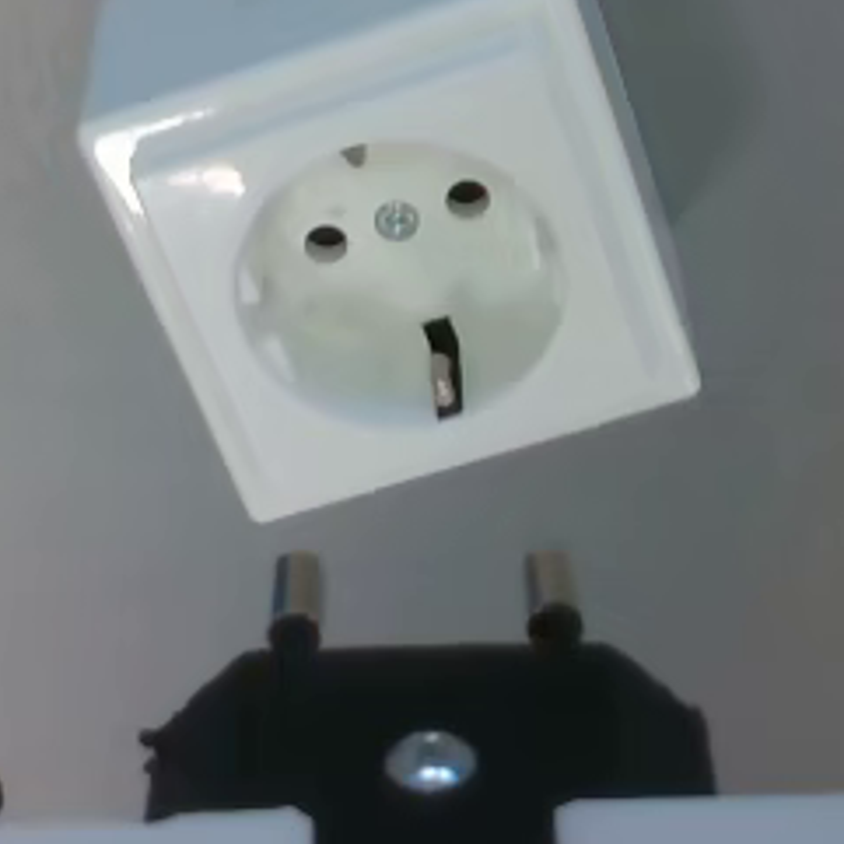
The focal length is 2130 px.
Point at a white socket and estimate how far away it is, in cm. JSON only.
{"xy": [362, 138], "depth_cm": 24.4}
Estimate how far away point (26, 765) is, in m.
0.352
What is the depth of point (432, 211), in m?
0.268
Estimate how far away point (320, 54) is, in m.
0.244
